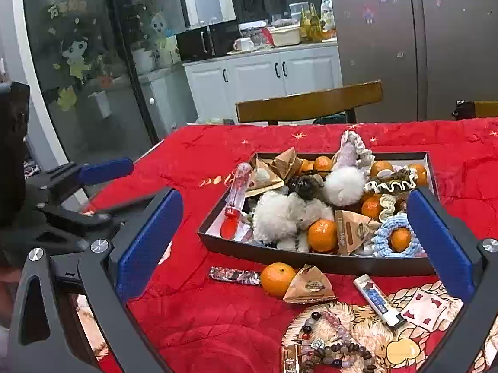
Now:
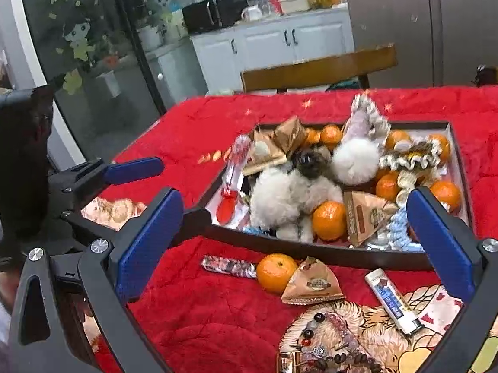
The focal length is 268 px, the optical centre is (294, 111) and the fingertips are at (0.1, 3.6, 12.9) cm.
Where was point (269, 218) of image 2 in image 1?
[271, 232]
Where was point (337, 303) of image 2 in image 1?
[330, 303]
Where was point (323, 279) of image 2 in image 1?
[319, 281]
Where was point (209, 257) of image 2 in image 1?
[216, 268]
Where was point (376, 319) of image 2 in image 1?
[364, 316]
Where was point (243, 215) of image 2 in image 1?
[245, 232]
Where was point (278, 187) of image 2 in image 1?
[278, 207]
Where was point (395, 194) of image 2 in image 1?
[378, 212]
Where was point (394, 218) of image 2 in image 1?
[377, 232]
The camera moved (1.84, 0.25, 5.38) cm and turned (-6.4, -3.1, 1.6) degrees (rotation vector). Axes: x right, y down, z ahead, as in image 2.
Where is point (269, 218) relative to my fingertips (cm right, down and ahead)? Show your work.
In image 1: (271, 232)
Lens distortion: small
Corrected for the turn = (271, 232) rotated by (6.4, 3.1, -1.6) degrees = (289, 198)
Parallax in x = 289 - 269 = 20 px
Pixels from centre = 289 - 294 = -5 px
Depth = (focal length * move right - pixels from centre * move ahead) / parallax = (268 * 1.84 - (-5) * 5.38) / 20 = (493.12 - (-26.9)) / 20 = 520.02 / 20 = 26.0 cm
Right of the camera ≈ -2.5 cm
Down from the camera ≈ 11.0 cm
Offset = (right, down, depth) - fingertips = (-2.5, 11.0, 26.0) - (0.1, 3.6, 12.9) = (-2.6, 7.4, 13.1) cm
Between the fingers? no
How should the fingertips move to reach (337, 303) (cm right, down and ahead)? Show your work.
In image 1: (330, 303)
Lens distortion: too large to triangulate
Estimated depth ≈ 20.0 cm
Right of the camera ≈ 4.0 cm
Down from the camera ≈ 17.9 cm
Offset = (right, down, depth) - fingertips = (4.0, 17.9, 20.0) - (0.1, 3.6, 12.9) = (3.9, 14.3, 7.1) cm
Between the fingers? no
